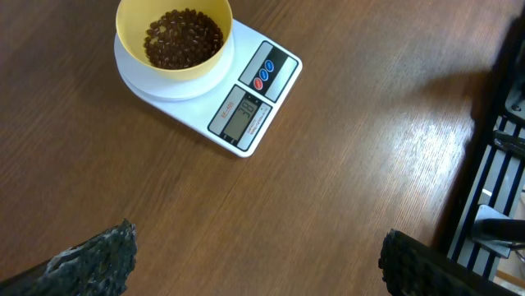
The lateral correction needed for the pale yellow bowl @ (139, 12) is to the left.
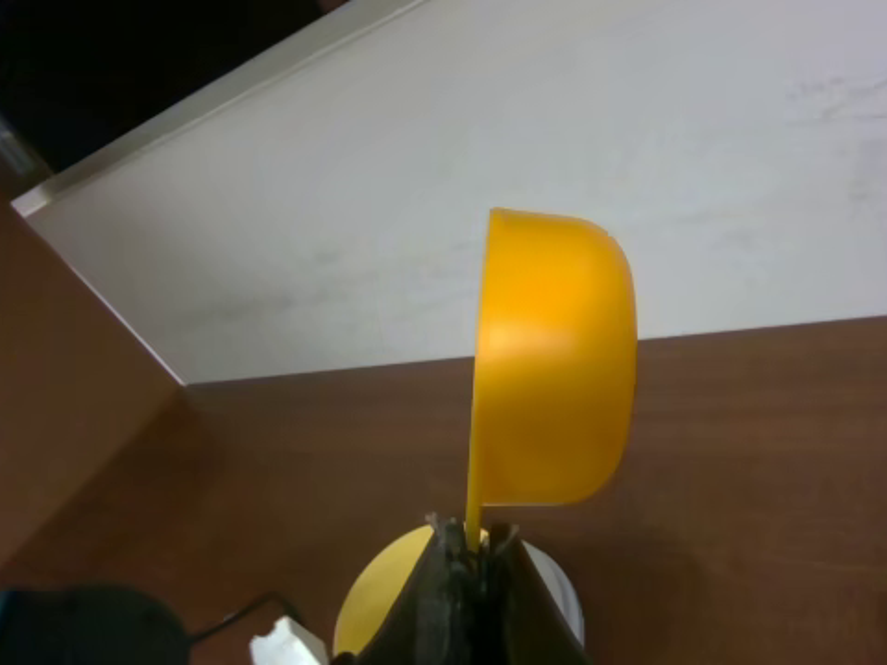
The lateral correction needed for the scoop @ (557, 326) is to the right.
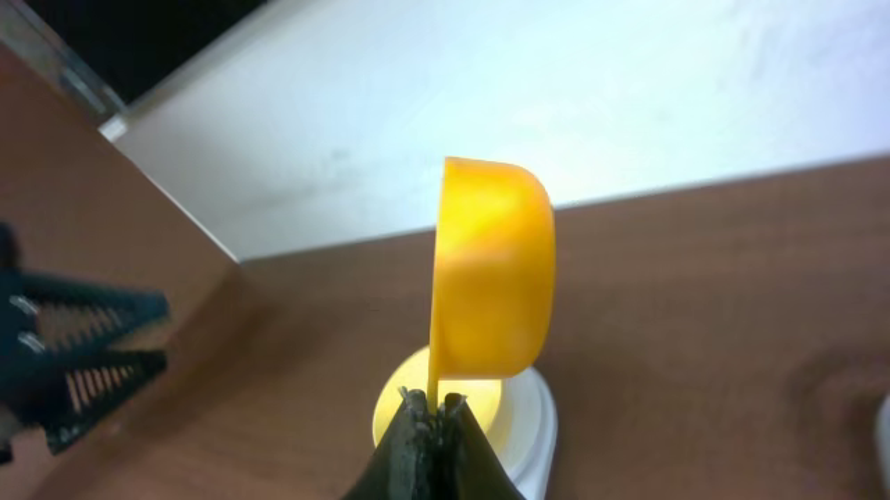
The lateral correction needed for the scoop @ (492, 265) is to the right.
